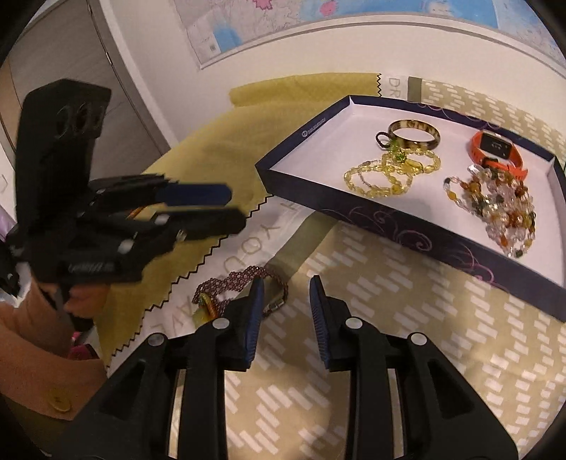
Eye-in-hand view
> How far from the camera would you say the patterned beige cloth near x=411, y=304 is?
[A] 0.163 meters
[B] 0.067 meters
[C] 0.105 meters
[D] 0.253 meters
[C]
> please estimate depth for the dark blue tray near x=406, y=225
[A] 0.114 meters
[B] 0.064 meters
[A]
> Point x=369, y=341 is how far from the camera?
[A] 0.066 meters
[B] 0.042 meters
[A]
